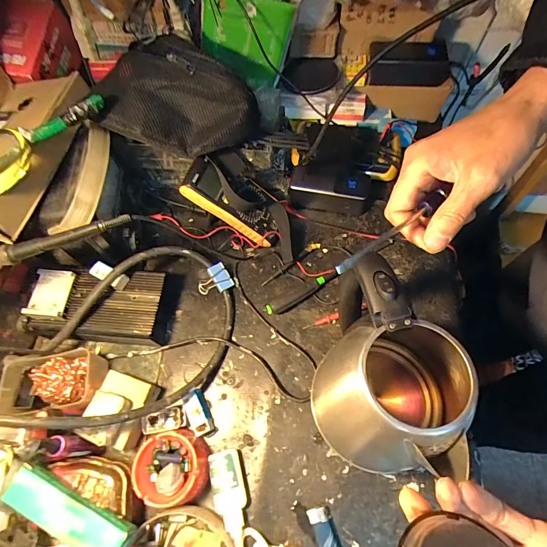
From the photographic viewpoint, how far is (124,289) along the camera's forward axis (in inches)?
19.80

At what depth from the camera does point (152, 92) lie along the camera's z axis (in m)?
0.441

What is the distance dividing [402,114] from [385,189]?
162mm

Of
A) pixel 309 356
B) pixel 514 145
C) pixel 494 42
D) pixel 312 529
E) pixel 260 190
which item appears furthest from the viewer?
pixel 494 42

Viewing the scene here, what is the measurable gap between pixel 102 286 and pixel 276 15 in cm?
44.5

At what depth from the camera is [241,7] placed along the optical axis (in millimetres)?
456

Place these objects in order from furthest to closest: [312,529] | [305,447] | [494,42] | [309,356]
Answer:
[494,42], [309,356], [305,447], [312,529]

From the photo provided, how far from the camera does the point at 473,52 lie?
2.221ft

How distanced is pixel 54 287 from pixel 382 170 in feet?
1.827

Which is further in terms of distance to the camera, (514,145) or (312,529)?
(312,529)

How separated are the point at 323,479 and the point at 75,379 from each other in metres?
0.345

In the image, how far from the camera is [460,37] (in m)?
0.652

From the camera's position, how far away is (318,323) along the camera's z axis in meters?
0.512

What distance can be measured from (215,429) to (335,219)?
1.249ft

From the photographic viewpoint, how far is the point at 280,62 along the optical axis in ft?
1.785

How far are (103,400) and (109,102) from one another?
375 millimetres

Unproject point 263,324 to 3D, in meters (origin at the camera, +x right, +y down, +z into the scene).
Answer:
(-0.015, 0.079, 0.524)

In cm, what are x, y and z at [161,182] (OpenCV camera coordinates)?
(-21.2, -17.2, 64.6)

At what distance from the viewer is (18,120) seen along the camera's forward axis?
0.443m

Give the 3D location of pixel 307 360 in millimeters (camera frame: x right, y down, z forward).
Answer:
(49, 126, 493)

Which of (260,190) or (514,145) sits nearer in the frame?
(514,145)

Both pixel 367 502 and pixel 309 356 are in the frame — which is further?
pixel 309 356

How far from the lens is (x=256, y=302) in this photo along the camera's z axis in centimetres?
54.0
